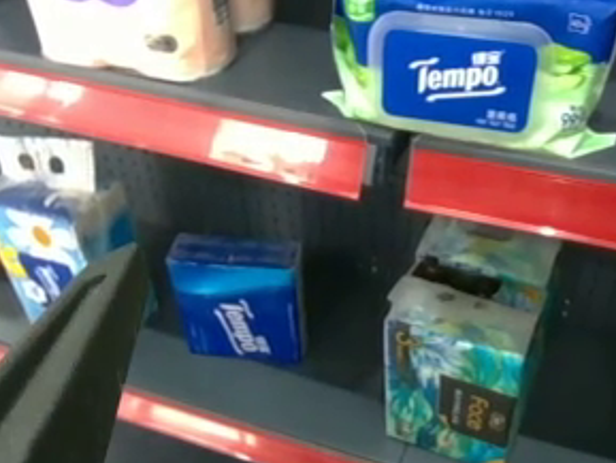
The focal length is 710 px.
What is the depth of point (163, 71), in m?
0.524
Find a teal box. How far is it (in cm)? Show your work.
Position in the image: (459, 338)
Endpoints: (386, 354), (523, 395)
Size in the image = √((523 - 386)² + (395 - 354)²) = 143 px
Actual size ≈ 13.3 cm
Depth = focal length × actual size / size in the image = 710 × 13.3 / 143 = 66.0 cm
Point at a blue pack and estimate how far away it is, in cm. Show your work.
Position in the image: (235, 276)
Endpoints: (175, 294), (302, 305)
Size in the image = √((302 - 175)² + (305 - 294)²) = 127 px
Actual size ≈ 14.8 cm
Depth = focal length × actual size / size in the image = 710 × 14.8 / 127 = 82.7 cm
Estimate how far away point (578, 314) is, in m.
0.900
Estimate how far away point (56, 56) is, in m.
0.549
